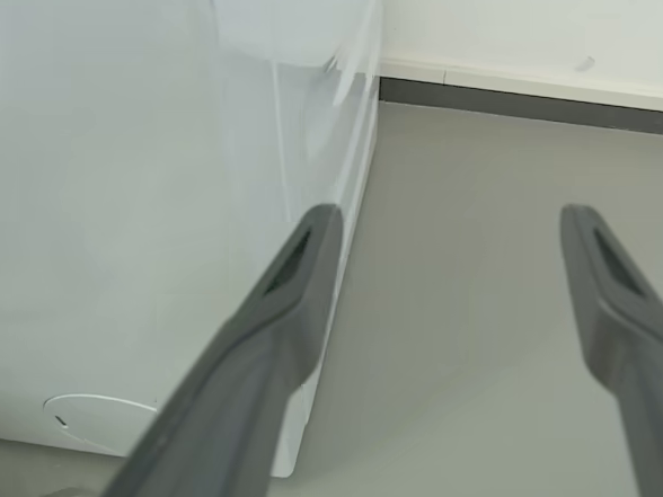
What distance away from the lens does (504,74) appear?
80.3 centimetres

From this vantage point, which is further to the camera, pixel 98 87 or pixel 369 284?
pixel 369 284

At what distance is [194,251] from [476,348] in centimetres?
38.5

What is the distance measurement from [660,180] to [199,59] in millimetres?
755

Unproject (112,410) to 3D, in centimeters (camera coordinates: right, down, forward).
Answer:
(-14.6, 10.9, 42.6)

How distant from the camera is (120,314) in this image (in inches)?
13.00

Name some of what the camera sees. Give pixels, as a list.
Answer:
- dark grey band (592,114)

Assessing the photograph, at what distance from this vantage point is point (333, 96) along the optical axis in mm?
440

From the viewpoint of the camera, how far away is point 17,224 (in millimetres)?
284

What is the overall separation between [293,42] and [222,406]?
257mm

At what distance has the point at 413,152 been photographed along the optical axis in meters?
0.805

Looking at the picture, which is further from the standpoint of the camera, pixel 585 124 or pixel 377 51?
pixel 585 124

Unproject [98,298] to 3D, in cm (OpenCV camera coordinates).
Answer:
(-11.9, 2.4, 32.1)

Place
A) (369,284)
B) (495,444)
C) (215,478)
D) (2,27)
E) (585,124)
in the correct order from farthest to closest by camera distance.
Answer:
1. (585,124)
2. (369,284)
3. (495,444)
4. (2,27)
5. (215,478)

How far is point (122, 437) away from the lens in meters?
0.462

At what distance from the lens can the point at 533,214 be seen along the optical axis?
27.72 inches

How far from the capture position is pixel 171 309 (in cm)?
31.7

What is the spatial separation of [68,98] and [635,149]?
807 millimetres
